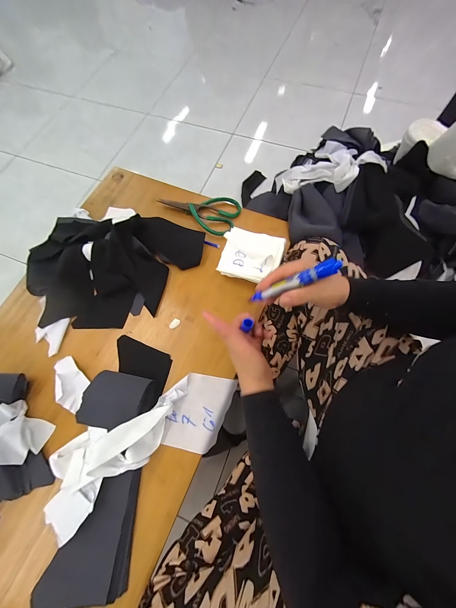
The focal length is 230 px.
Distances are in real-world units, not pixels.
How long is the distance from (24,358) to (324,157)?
78.3 centimetres

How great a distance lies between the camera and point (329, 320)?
396 mm

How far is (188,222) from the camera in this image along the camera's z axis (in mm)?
512

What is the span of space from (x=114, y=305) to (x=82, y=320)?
0.226ft

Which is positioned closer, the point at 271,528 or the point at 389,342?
the point at 271,528

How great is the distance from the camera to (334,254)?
0.425 m

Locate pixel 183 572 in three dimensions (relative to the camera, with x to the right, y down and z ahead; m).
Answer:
(-0.057, 0.346, 0.293)

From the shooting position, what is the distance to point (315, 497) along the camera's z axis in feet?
0.883

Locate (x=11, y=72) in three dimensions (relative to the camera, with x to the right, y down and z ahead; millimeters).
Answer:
(-1183, -1260, 1238)

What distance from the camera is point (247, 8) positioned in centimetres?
139.1

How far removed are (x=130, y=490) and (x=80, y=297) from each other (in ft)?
1.136

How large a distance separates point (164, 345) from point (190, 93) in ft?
5.119

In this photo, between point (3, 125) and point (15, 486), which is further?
point (3, 125)

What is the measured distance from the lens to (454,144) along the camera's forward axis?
458 mm

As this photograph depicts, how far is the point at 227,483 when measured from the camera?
1.256ft

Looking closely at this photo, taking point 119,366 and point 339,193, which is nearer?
point 119,366

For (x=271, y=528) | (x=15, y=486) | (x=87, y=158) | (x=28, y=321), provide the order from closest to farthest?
(x=271, y=528) < (x=15, y=486) < (x=28, y=321) < (x=87, y=158)

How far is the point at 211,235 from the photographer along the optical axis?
50.3 cm

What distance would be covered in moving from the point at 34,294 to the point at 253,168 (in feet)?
2.597

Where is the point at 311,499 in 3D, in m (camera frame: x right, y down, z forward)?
(0.098, 0.230, 0.267)

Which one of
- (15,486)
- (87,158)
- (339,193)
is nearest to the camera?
(15,486)

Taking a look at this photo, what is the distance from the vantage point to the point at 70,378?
40.0 centimetres

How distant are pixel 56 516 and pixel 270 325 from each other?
0.446 meters
